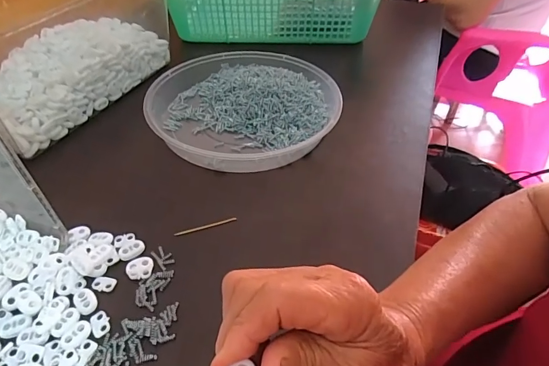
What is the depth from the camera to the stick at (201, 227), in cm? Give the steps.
Edge pixels: (174, 235), (237, 218)
Real size across the view ≈ 6.1 cm
Size in pixels = √((237 − 174)² + (235 − 218)²) = 65 px
Focal length ≈ 380 px
Distance = focal length × real size / size in pixels = 380 × 6.1 / 65 = 35.7 cm
